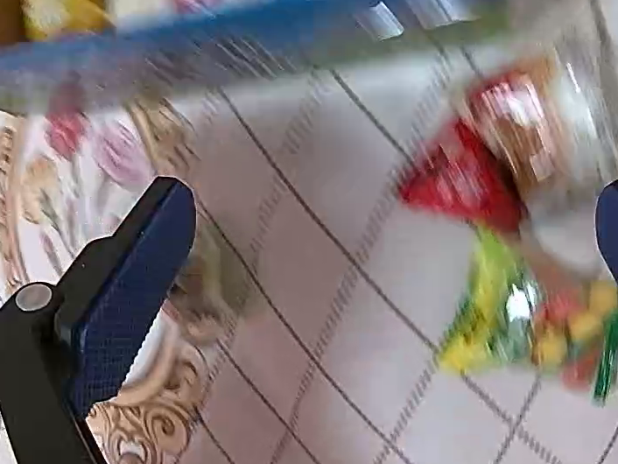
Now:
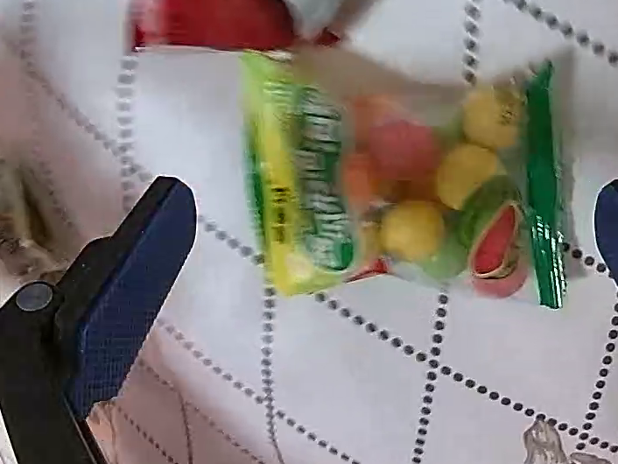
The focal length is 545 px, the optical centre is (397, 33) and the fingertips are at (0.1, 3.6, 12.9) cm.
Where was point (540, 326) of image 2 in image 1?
[587, 411]
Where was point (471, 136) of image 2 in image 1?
[590, 305]
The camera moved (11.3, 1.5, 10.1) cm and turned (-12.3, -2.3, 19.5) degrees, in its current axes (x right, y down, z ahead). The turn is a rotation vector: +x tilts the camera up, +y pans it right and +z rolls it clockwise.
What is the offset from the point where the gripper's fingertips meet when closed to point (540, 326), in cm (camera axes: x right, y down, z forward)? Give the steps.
Same point in image 1: (587, 411)
Lens distortion: too large to triangulate
Depth by eye: about 13.5 cm
Right of the camera: about 4.1 cm
Down from the camera: about 8.3 cm
Offset = (right, down, depth) - fingertips = (4.1, 8.3, 13.5) - (0.1, 3.6, 12.9) = (4.0, 4.7, 0.6) cm
Would closing now pinch that exact spot? no
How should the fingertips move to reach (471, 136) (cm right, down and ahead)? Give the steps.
Same point in image 1: (590, 305)
Lens distortion: too large to triangulate
Depth by eye: about 13.3 cm
Right of the camera = (x - centre x) * depth / focal length = (471 - 397) * 13.3 / 545 = 1.8 cm
Down from the camera = (y - centre y) * depth / focal length = (136 - 33) * 13.3 / 545 = 2.5 cm
Offset = (right, down, depth) - fingertips = (1.8, 2.5, 13.3) - (0.1, 3.6, 12.9) = (1.7, -1.1, 0.4) cm
Would closing now pinch that exact spot? maybe
